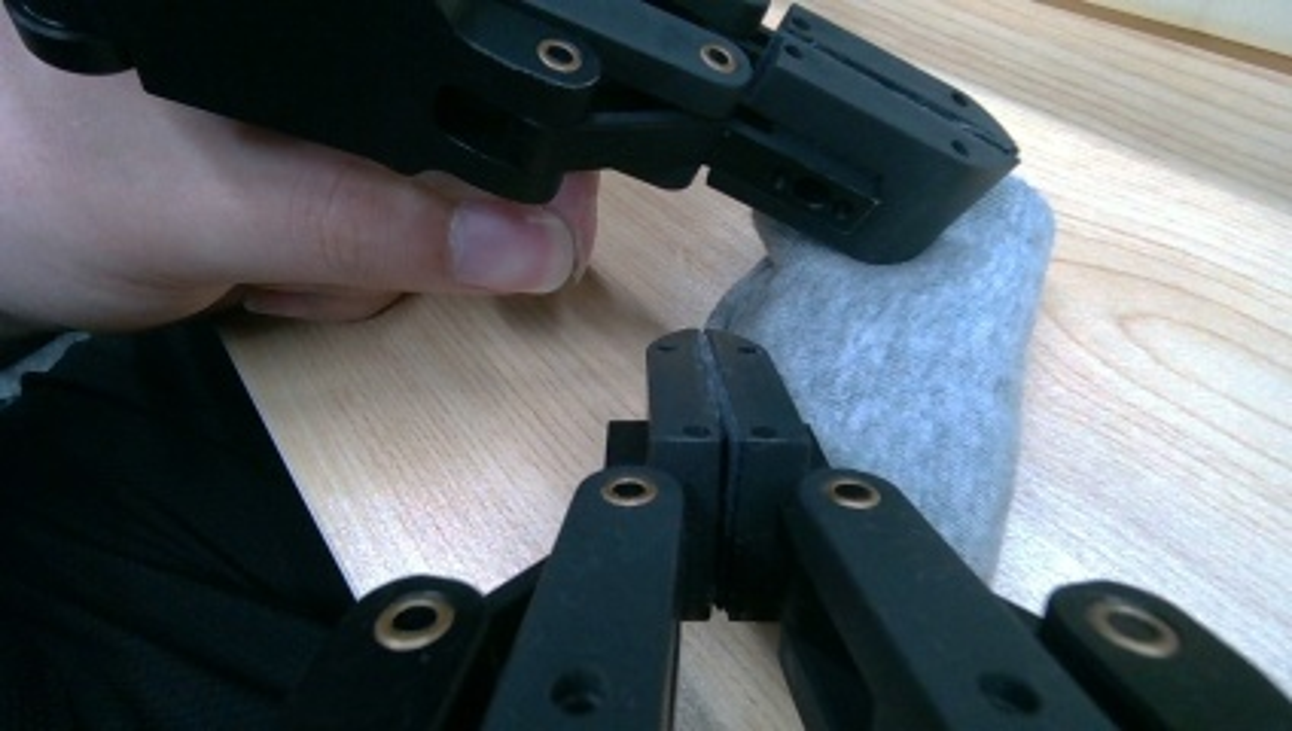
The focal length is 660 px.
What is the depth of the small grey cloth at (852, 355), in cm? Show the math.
True span ≈ 4.1 cm
Endpoints: (751, 340), (1022, 382)
Apparent span = √((1022 − 751)² + (382 − 340)²) = 274 px
Depth = focal length × true span / apparent span = 660 × 4.1 / 274 = 9.9 cm
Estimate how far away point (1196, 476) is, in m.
0.104
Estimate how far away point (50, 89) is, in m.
0.093
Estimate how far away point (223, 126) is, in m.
0.094
